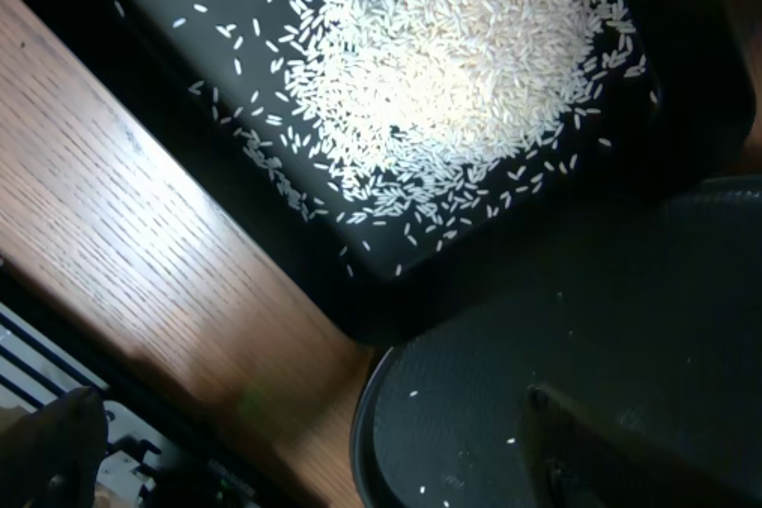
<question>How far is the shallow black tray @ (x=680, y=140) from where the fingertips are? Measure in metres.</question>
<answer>My estimate: 0.226m.</answer>
